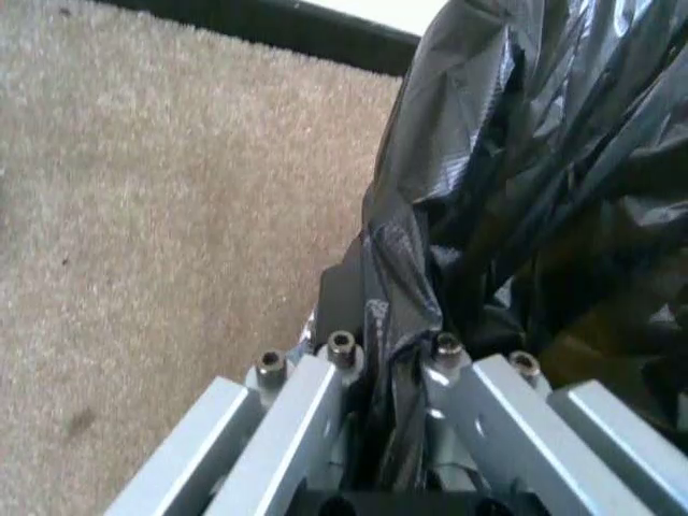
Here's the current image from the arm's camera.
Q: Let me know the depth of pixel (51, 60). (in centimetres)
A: 31.8 cm
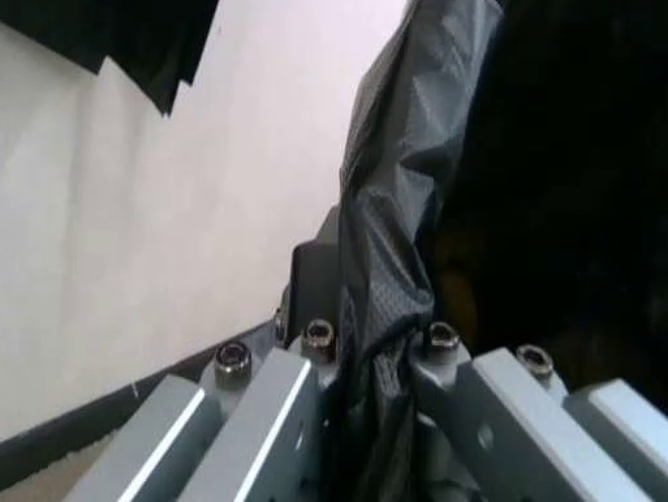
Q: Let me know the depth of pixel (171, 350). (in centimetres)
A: 64.0 cm
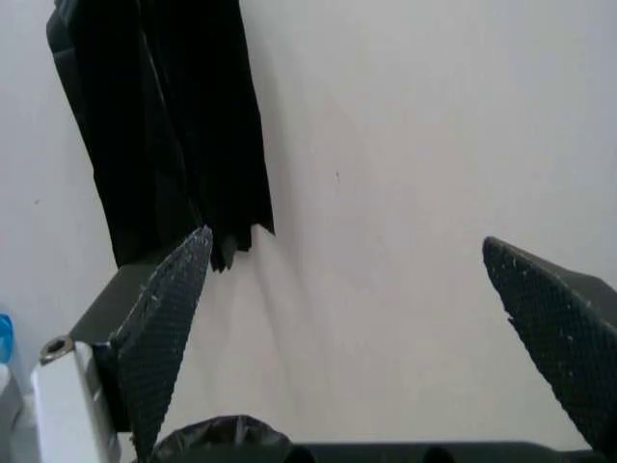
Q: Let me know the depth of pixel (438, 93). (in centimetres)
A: 40.2 cm
